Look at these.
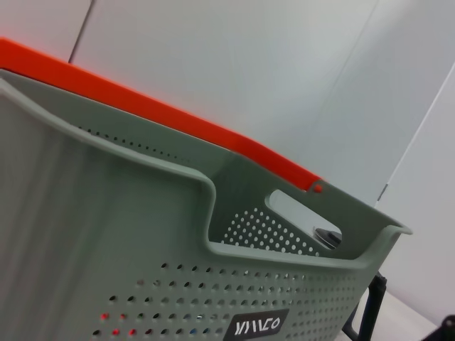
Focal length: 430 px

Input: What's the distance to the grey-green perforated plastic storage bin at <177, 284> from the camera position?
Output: Roughly 23.2 centimetres.
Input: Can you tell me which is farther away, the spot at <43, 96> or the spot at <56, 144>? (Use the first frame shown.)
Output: The spot at <43, 96>.
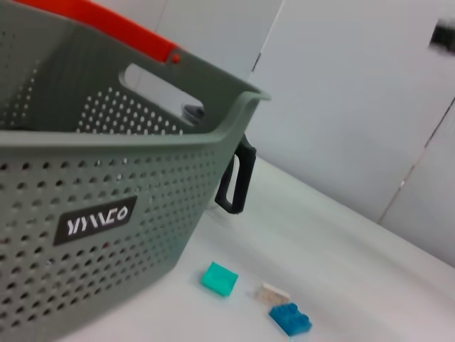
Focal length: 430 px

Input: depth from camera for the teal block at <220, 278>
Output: Roughly 43.7 centimetres.
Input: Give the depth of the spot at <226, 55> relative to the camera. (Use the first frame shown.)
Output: Roughly 50.5 centimetres.
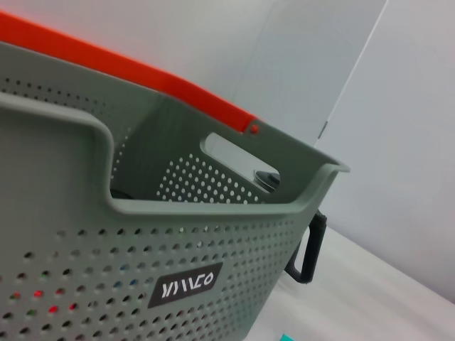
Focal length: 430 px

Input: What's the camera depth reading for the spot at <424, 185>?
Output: Roughly 86.6 centimetres.
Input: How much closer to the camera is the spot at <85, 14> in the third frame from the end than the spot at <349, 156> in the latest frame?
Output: 55.7 centimetres.
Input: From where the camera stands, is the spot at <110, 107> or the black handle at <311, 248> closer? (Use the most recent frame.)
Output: The spot at <110, 107>.
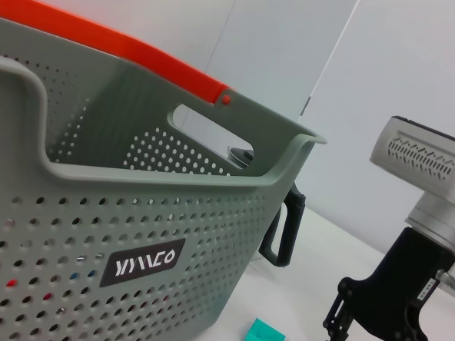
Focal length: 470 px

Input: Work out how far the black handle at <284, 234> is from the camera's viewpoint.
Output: Roughly 55.6 centimetres.
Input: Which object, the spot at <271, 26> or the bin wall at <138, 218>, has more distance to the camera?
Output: The spot at <271, 26>.
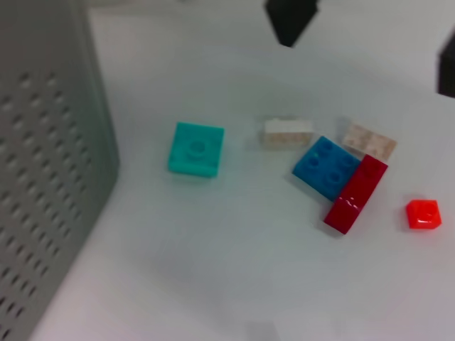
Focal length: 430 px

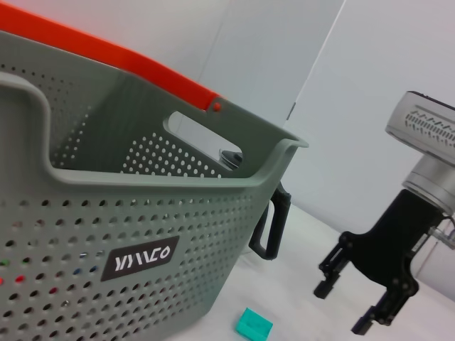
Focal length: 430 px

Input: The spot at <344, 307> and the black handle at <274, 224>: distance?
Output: Roughly 15.3 centimetres.
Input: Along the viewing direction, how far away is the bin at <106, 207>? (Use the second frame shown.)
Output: Roughly 25.4 centimetres.
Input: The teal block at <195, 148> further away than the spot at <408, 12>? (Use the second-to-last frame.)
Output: No.
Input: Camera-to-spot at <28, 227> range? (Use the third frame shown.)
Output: Roughly 16.9 centimetres.
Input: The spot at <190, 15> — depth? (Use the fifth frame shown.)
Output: Roughly 34.4 centimetres.
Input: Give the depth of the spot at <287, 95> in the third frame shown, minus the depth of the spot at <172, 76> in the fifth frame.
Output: 45.5 centimetres.
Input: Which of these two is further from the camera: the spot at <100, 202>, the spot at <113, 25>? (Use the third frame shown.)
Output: The spot at <113, 25>.
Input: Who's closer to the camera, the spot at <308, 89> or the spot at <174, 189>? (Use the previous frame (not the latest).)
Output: The spot at <174, 189>.
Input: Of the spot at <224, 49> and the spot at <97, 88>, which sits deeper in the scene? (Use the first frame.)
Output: The spot at <224, 49>.
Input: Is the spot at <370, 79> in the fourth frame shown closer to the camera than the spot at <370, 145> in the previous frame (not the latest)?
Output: No.
